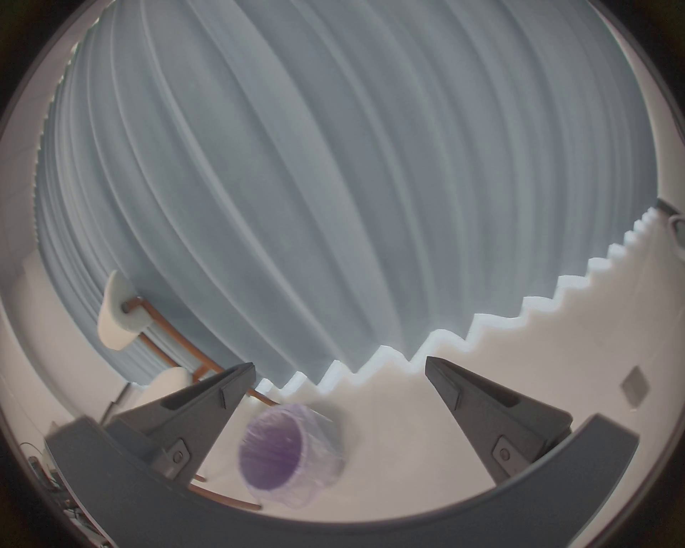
Q: how about the point at (439, 172), is it farther than 19 inches from the camera
A: No
Q: what is distance of the point at (285, 341) to the camera
I need it in inches.
A: About 22.1 inches
Q: From the camera's point of view, is the point at (245, 353) or the point at (330, 205) farther away?
A: The point at (245, 353)
Q: What's the distance between the point at (285, 341) and the point at (309, 248) (inches)?
A: About 12.7 inches
Q: Find the depth of the point at (309, 248). I need it in inches.
A: About 17.3 inches
Q: How far is the point at (344, 191) from where the picture was taken (inches)?
A: About 12.2 inches
Q: Depth estimate for the point at (449, 395), please. I need it in inches.
A: About 2.8 inches
Q: Now find how far the point at (245, 353) is from the point at (330, 205). I need it in inches.
A: About 23.9 inches
